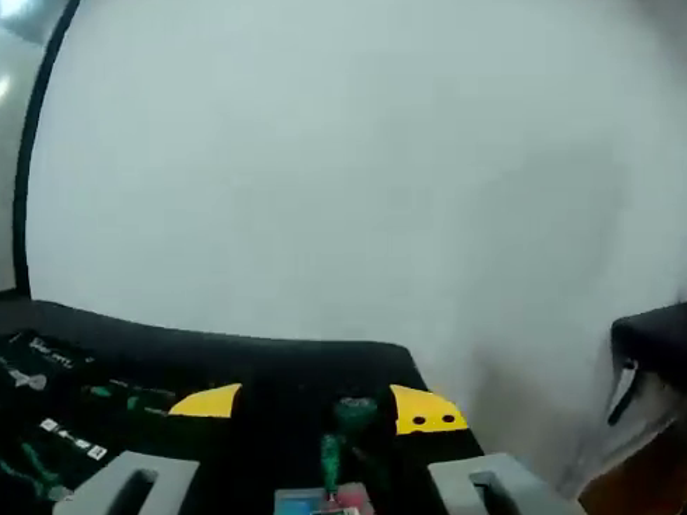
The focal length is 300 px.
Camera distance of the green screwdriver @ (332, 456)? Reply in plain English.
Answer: The estimated depth of the green screwdriver @ (332, 456) from the camera is 0.234 meters.
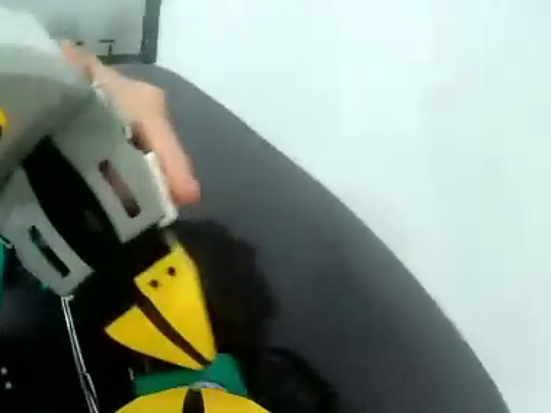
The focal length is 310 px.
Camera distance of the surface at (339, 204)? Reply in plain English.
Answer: The estimated depth of the surface at (339, 204) from the camera is 0.406 meters.
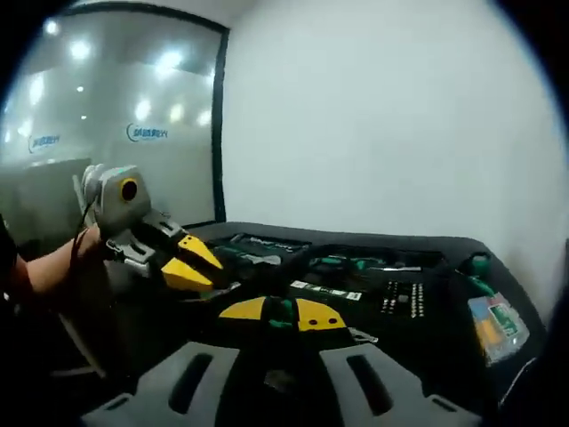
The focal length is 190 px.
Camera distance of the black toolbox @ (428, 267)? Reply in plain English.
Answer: The estimated depth of the black toolbox @ (428, 267) from the camera is 0.230 meters.
